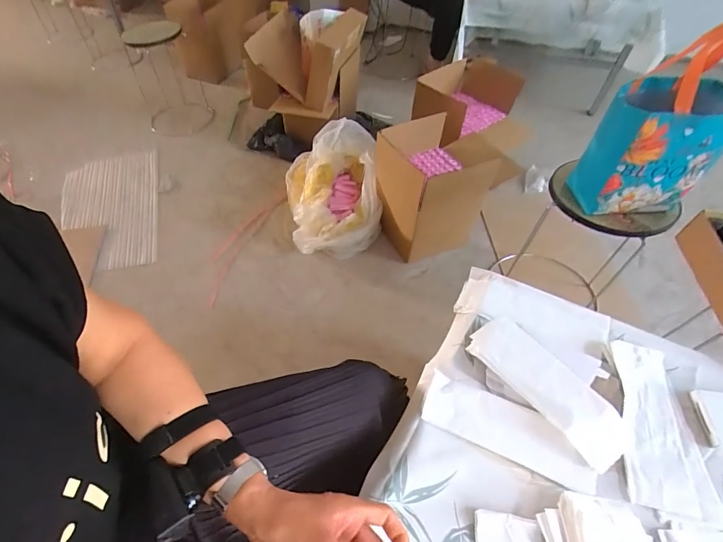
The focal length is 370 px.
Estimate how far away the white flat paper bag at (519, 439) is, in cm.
58.0
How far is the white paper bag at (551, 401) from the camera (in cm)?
60.4
